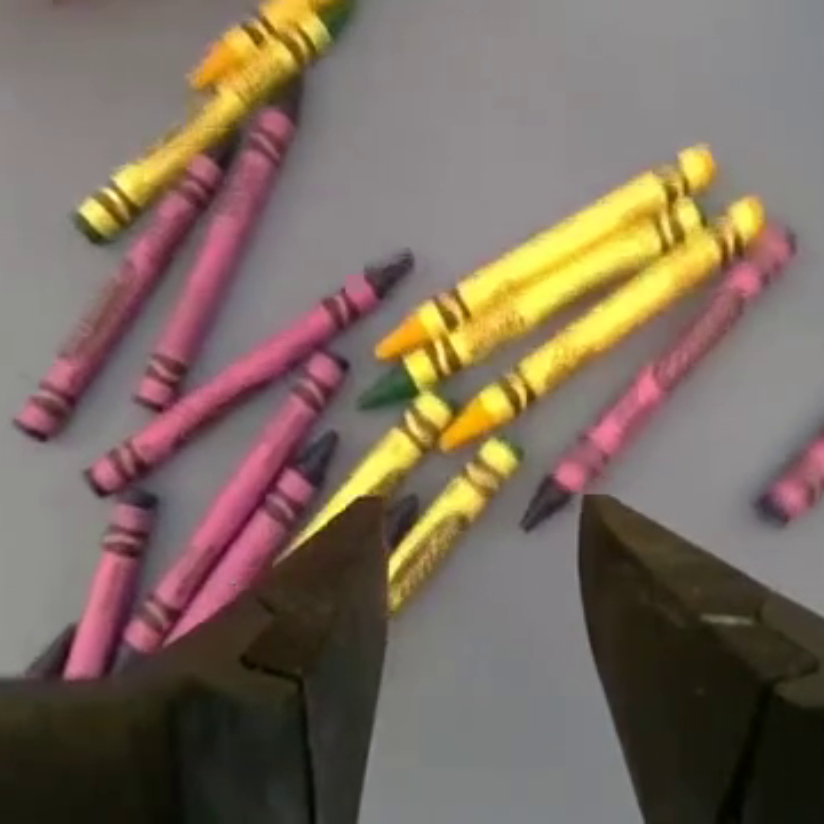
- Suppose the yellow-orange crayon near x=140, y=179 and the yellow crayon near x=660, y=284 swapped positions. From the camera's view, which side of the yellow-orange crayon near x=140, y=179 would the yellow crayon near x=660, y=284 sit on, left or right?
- left
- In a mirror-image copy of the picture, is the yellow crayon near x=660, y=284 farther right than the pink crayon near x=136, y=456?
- no
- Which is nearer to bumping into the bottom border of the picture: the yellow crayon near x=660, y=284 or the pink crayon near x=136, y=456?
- the pink crayon
